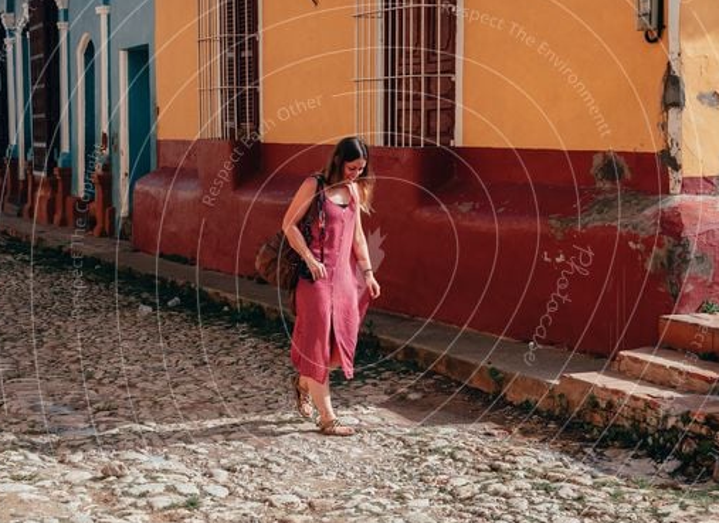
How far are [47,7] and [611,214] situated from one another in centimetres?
1380

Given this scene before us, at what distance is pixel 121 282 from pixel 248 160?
5.93 ft

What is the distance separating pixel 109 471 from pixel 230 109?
22.9 ft

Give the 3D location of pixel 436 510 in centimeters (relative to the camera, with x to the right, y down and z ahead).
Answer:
(29, 96, 465)

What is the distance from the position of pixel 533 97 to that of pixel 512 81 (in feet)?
0.81

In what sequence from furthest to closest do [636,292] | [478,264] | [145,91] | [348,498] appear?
1. [145,91]
2. [478,264]
3. [636,292]
4. [348,498]

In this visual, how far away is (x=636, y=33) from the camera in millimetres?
6612

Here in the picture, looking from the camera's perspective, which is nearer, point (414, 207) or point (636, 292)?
point (636, 292)

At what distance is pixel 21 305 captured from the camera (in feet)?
33.6

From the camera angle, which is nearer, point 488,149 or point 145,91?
point 488,149

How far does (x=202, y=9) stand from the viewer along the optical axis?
12.1m

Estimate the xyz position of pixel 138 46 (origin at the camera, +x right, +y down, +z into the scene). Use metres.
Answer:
(-2.55, -2.49, 14.23)

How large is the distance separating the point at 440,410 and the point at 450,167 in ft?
7.89

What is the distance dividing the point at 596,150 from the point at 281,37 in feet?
14.2

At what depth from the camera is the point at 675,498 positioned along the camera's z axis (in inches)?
189

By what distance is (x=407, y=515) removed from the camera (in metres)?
4.59

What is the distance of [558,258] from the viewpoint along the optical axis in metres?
6.99

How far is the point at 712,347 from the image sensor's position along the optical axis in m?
5.92

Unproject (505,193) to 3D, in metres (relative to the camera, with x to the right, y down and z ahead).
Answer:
(0.91, -0.42, 7.64)

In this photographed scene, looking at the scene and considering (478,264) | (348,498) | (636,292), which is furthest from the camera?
(478,264)

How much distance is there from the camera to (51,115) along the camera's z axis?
739 inches

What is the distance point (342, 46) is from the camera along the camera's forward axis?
9524mm

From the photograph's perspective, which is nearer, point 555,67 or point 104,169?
point 555,67
